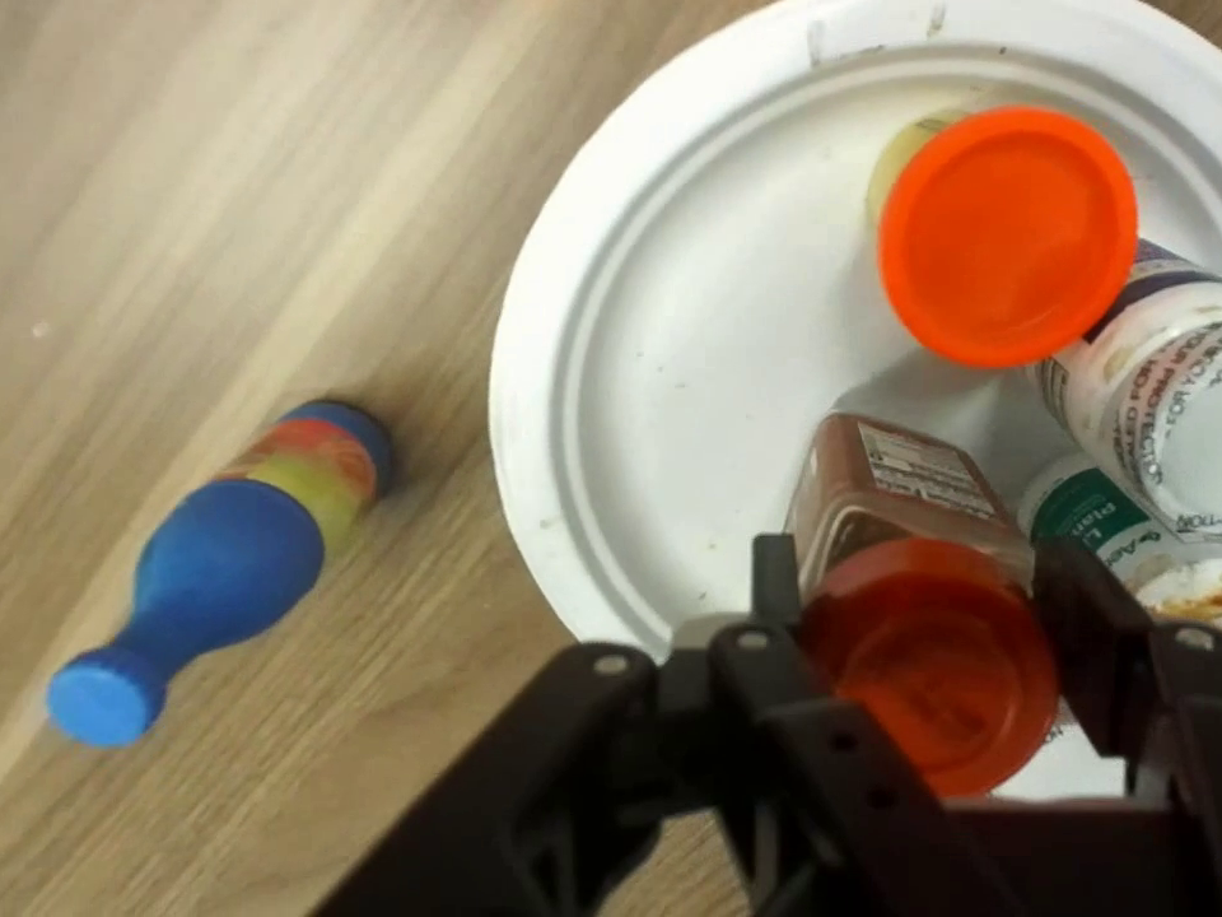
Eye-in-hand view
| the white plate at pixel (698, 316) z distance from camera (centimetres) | 24.3 |
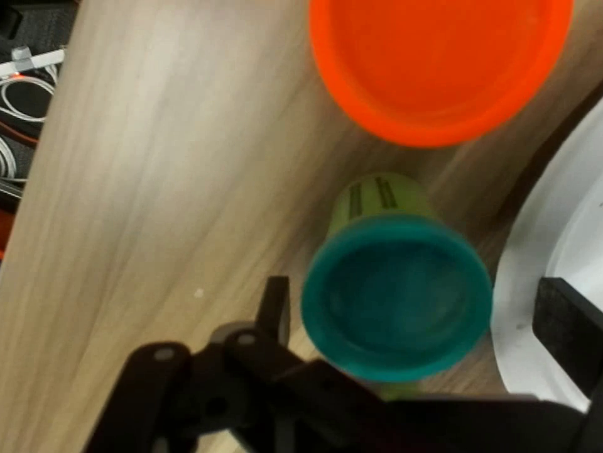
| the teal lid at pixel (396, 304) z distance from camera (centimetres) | 12.9 |
